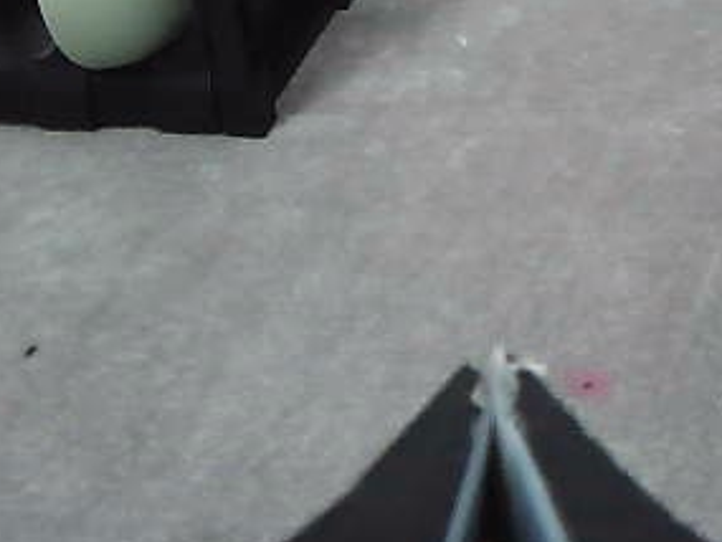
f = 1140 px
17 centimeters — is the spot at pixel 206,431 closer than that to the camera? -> no
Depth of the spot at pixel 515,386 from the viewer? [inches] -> 4.8 inches
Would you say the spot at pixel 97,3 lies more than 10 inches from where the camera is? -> yes
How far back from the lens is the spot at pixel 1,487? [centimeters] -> 30.2 centimeters
